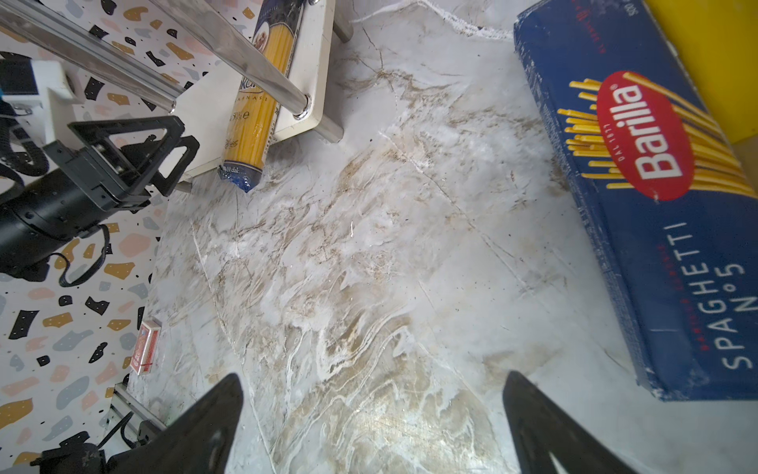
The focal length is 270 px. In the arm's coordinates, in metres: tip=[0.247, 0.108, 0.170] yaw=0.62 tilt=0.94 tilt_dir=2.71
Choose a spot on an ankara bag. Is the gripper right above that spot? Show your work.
Ankara bag: pixel (256, 111)
Spot straight below the gripper: (479, 351)
Gap right in the picture ≈ -0.212 m
Gap up in the picture ≈ 0.257 m
Picture right, in the arm's axes = (cos(yaw), sin(yaw)) = (cos(0.62), sin(0.62)) = (0.814, 0.581)
Picture up, in the arm's axes = (-sin(yaw), cos(yaw)) = (-0.581, 0.814)
Move = gap right × picture right + gap up × picture up = -0.212 × (0.814, 0.581) + 0.257 × (-0.581, 0.814) = (-0.322, 0.086) m
New position = tip + move = (0.247, 0.108) + (-0.322, 0.086) = (-0.075, 0.194) m
Distance to move = √((-0.322)² + 0.086²) = 0.333 m
Lined up (within 0.02 m)? 0.333 ≥ 0.02, so no
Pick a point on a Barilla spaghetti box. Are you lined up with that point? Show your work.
Barilla spaghetti box: pixel (655, 204)
Spot straight below the gripper: (479, 351)
Gap right in the picture ≈ 0.114 m
Gap up in the picture ≈ 0.078 m
Picture right, in the arm's axes = (cos(yaw), sin(yaw)) = (cos(0.62), sin(0.62)) = (0.814, 0.581)
Picture up, in the arm's axes = (-sin(yaw), cos(yaw)) = (-0.581, 0.814)
Move = gap right × picture right + gap up × picture up = 0.114 × (0.814, 0.581) + 0.078 × (-0.581, 0.814) = (0.047, 0.130) m
New position = tip + move = (0.247, 0.108) + (0.047, 0.130) = (0.294, 0.238) m
Distance to move = √(0.047² + 0.130²) = 0.138 m
Lined up (within 0.02 m)? 0.138 ≥ 0.02, so no
